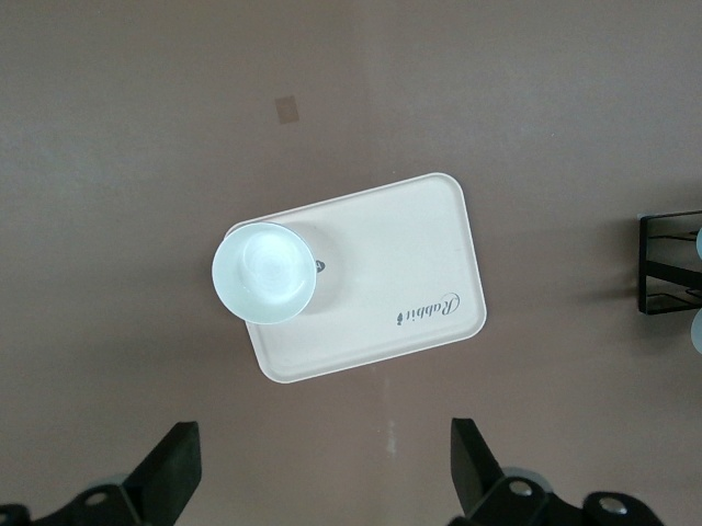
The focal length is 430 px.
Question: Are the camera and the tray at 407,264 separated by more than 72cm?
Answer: Nope.

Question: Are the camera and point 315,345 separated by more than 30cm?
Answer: Yep.

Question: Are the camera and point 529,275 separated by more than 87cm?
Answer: Nope.

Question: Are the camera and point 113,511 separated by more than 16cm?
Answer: Nope.

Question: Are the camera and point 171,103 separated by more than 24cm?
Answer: Yep.

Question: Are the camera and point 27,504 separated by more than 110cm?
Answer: Nope.

